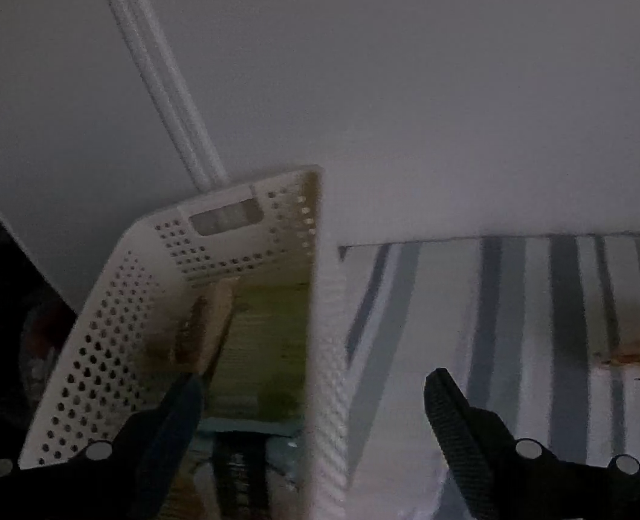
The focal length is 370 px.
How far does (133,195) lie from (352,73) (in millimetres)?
262

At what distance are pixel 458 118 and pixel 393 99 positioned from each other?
53mm

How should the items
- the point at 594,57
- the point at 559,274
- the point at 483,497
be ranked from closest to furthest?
the point at 483,497
the point at 594,57
the point at 559,274

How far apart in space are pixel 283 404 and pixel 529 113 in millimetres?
274

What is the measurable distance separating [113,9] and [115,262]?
212 millimetres

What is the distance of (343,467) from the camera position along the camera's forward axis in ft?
0.652

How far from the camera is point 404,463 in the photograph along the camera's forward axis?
0.201 m

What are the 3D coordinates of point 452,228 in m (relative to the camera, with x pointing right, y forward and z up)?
(0.126, 0.337, 0.030)

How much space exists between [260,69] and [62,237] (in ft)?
1.267

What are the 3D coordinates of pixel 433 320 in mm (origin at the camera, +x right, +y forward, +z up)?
(87, 275, -46)

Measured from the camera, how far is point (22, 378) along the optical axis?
0.767m

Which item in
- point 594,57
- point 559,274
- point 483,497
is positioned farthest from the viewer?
point 559,274

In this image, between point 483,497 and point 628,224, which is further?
point 628,224

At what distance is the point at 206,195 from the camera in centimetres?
31.0

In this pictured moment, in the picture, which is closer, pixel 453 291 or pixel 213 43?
pixel 213 43

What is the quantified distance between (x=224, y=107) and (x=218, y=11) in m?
0.084

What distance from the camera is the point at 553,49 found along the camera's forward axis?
196 millimetres

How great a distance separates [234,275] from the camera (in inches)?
14.20

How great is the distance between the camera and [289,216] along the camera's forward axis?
317 mm

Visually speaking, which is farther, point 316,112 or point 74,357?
point 316,112

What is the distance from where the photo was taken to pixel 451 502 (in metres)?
0.175

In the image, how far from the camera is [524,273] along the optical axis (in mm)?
288

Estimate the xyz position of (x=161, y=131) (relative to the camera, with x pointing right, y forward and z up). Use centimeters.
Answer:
(-14.3, 30.2, 11.8)
